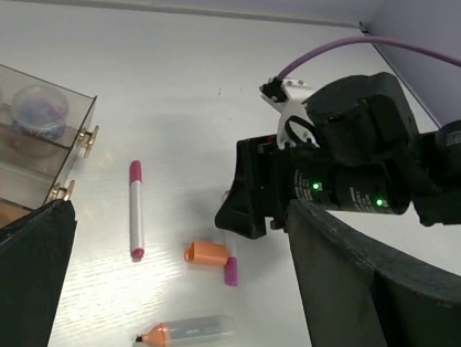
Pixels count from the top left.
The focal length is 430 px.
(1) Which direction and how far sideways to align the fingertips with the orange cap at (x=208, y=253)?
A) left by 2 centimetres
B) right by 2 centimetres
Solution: B
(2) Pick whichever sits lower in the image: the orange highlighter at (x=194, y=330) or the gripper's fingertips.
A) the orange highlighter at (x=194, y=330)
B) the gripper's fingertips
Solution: A
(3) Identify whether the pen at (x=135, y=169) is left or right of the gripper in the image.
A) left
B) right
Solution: A
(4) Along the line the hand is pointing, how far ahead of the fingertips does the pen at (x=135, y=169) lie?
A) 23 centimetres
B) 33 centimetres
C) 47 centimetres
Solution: A
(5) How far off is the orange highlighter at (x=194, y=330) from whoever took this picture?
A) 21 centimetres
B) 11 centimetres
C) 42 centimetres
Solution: C
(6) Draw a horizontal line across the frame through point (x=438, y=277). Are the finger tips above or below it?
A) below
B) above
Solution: B
